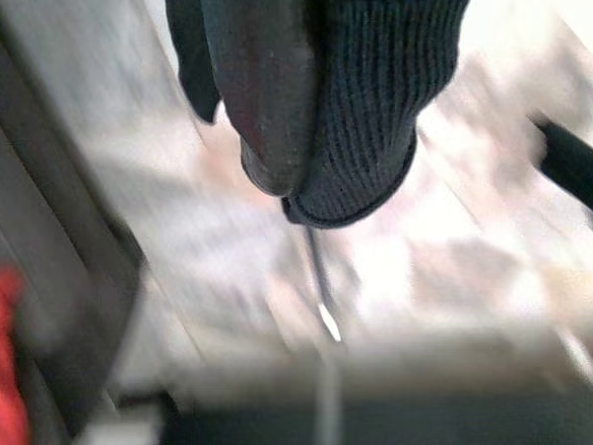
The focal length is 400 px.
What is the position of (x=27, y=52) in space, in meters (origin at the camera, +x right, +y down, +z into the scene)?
(-0.547, -0.347, 0.824)

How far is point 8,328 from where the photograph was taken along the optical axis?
22.76 inches

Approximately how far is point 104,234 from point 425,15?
890 millimetres

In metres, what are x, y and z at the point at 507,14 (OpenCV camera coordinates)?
(0.359, -0.354, 0.682)

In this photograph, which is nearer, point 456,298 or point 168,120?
point 168,120

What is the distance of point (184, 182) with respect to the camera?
934mm

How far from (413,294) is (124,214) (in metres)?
0.778

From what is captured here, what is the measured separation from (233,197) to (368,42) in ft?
2.927

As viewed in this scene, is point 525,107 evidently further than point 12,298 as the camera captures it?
Yes

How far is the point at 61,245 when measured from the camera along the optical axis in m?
0.695

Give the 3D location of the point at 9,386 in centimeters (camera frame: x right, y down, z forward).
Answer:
(-39.2, 22.4, 54.9)

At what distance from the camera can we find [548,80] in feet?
2.424

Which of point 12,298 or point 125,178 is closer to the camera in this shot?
point 12,298

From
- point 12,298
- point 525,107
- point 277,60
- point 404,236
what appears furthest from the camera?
point 404,236

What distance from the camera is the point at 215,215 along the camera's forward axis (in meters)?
0.985

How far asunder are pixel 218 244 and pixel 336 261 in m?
0.305

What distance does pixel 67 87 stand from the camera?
33.34 inches

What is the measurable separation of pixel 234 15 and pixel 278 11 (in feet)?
0.034

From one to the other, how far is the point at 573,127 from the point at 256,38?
0.917 metres

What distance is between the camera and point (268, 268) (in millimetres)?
1077

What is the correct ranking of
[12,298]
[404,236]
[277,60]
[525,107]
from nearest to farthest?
[277,60]
[12,298]
[525,107]
[404,236]

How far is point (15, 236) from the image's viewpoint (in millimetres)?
604

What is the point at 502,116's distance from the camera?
78.4 cm
